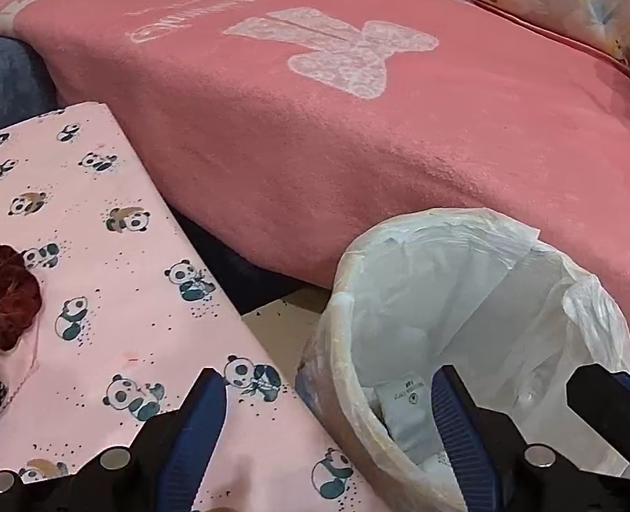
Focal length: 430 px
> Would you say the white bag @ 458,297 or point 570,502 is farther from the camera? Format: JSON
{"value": "white bag @ 458,297"}
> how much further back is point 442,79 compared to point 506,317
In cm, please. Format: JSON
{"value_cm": 7.5}
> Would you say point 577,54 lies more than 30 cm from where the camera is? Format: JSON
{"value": true}
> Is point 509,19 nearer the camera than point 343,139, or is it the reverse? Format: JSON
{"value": "point 343,139"}
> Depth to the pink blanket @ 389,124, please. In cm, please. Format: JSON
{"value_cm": 36.4}
